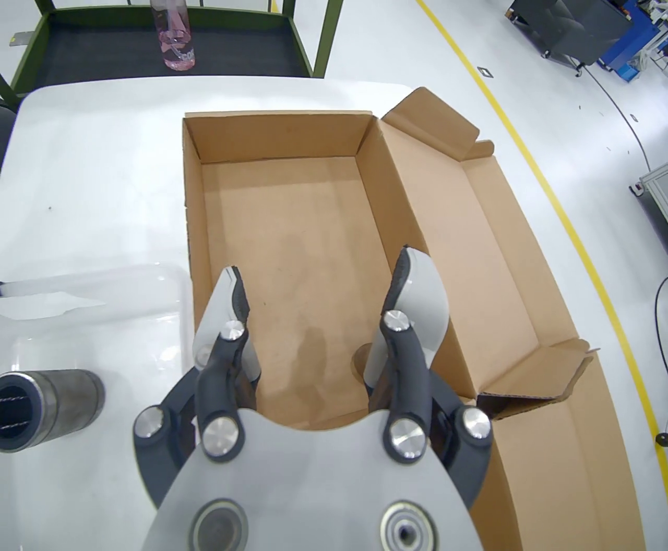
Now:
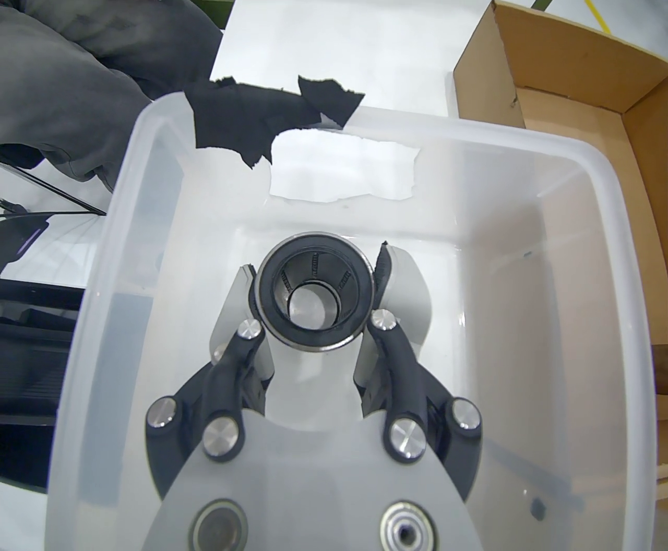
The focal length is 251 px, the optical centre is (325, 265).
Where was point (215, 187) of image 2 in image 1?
out of view
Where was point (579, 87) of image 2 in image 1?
[301, 148]
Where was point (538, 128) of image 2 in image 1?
[270, 192]
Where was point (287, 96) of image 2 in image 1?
out of view
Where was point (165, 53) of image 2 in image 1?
out of view
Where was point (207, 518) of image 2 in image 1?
on the gripper
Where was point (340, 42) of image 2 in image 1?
[98, 152]
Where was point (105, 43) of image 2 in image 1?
out of view
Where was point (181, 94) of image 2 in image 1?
out of view
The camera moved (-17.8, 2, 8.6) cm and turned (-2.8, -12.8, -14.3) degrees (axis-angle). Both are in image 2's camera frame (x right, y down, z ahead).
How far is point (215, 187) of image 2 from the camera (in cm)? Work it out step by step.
Same point in image 1: out of view, so can't triangulate
Estimated depth: about 14.7 cm
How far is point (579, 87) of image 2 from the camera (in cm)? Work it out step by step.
Same point in image 1: (301, 148)
Lens distortion: too large to triangulate
Estimated depth: about 21.9 cm
